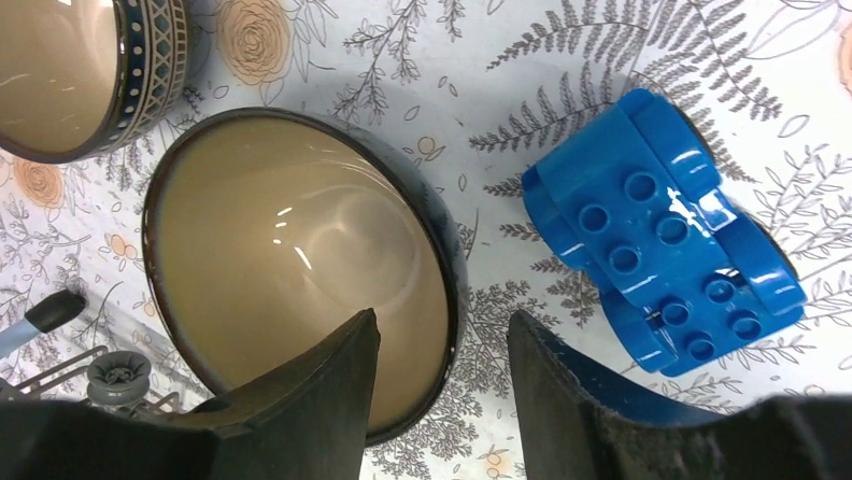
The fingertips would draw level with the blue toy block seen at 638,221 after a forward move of 1.9 cm.
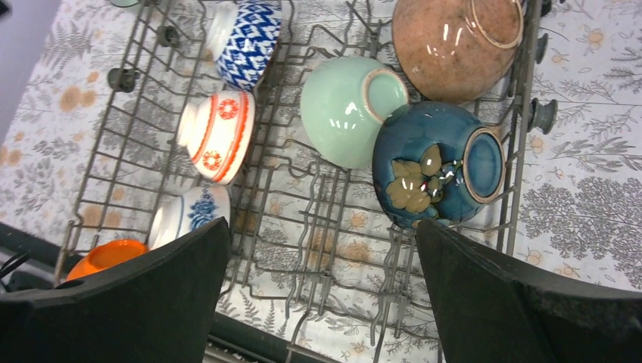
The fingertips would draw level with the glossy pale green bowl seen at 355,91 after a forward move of 17.1 cm.
